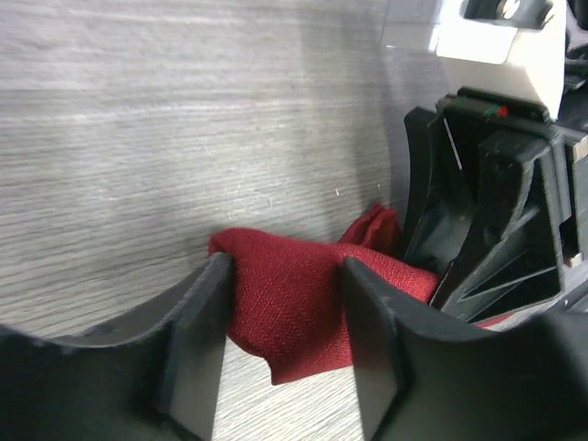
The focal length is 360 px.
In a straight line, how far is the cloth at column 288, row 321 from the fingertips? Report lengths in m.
0.024 meters.
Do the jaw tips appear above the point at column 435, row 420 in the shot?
Yes.
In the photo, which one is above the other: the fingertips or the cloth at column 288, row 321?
The fingertips.
